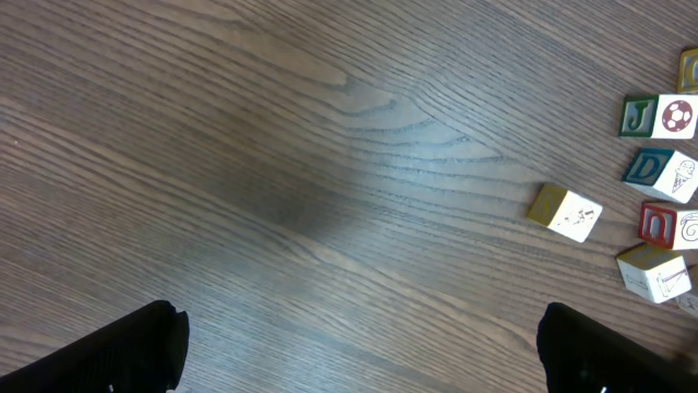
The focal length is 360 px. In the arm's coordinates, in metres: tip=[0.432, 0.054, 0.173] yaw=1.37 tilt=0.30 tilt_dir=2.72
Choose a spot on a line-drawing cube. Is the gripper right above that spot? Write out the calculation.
Line-drawing cube: at (660, 173)
Spot straight below the gripper: (333, 203)
Gap right in the image ~ 0.233 m
Gap up in the image ~ 0.027 m
Image right, in the arm's axes = (cos(yaw), sin(yaw)) = (cos(1.37), sin(1.37)) = (0.199, 0.980)
Image up, in the arm's axes = (-sin(yaw), cos(yaw)) = (-0.980, 0.199)
Move = gap right * image right + gap up * image up = 0.233 * (0.199, 0.980) + 0.027 * (-0.980, 0.199) = (0.020, 0.234) m
New position = tip + move = (0.432, 0.054) + (0.020, 0.234) = (0.452, 0.288) m
Length of the move = sqrt(0.020**2 + 0.234**2) = 0.235 m
Lined up (within 0.02 m)? 0.235 >= 0.02, so no
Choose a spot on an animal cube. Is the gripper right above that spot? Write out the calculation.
Animal cube: at (563, 211)
Spot straight below the gripper: (333, 203)
Gap right in the image ~ 0.162 m
Gap up in the image ~ 0.000 m
Image right, in the arm's axes = (cos(yaw), sin(yaw)) = (cos(1.37), sin(1.37)) = (0.199, 0.980)
Image up, in the arm's axes = (-sin(yaw), cos(yaw)) = (-0.980, 0.199)
Move = gap right * image right + gap up * image up = 0.162 * (0.199, 0.980) + 0.000 * (-0.980, 0.199) = (0.032, 0.159) m
New position = tip + move = (0.432, 0.054) + (0.032, 0.159) = (0.464, 0.213) m
Length of the move = sqrt(0.032**2 + 0.159**2) = 0.162 m
Lined up (within 0.02 m)? 0.162 >= 0.02, so no
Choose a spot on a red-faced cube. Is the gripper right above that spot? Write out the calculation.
Red-faced cube: at (668, 230)
Spot straight below the gripper: (333, 203)
Gap right in the image ~ 0.251 m
Gap up in the image ~ -0.016 m
Image right, in the arm's axes = (cos(yaw), sin(yaw)) = (cos(1.37), sin(1.37)) = (0.199, 0.980)
Image up, in the arm's axes = (-sin(yaw), cos(yaw)) = (-0.980, 0.199)
Move = gap right * image right + gap up * image up = 0.251 * (0.199, 0.980) + (-0.016) * (-0.980, 0.199) = (0.066, 0.243) m
New position = tip + move = (0.432, 0.054) + (0.066, 0.243) = (0.498, 0.297) m
Length of the move = sqrt(0.066**2 + 0.243**2) = 0.252 m
Lined up (within 0.02 m)? 0.252 >= 0.02, so no
